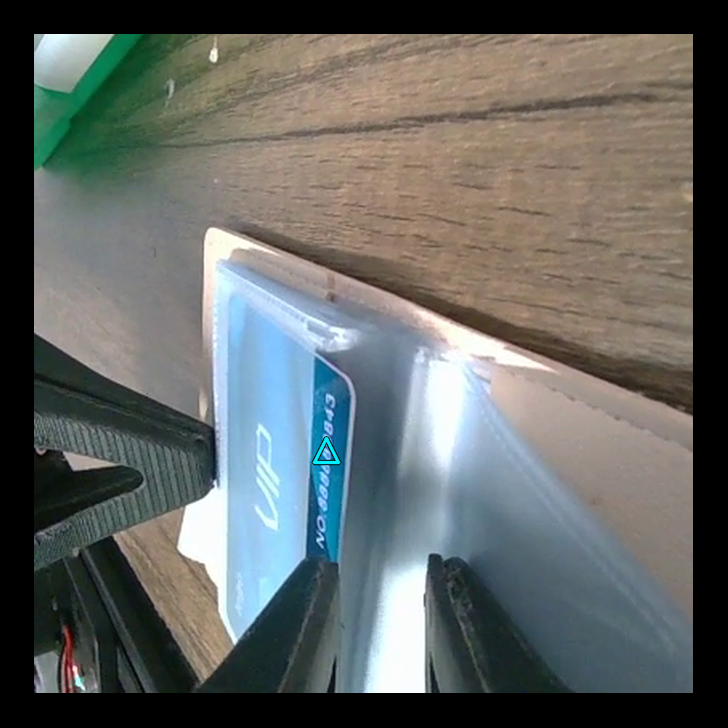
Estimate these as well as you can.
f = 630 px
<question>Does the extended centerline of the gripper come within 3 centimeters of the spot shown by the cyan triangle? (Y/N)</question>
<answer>Y.</answer>
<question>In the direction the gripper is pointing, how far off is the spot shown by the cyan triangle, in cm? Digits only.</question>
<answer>2.4</answer>
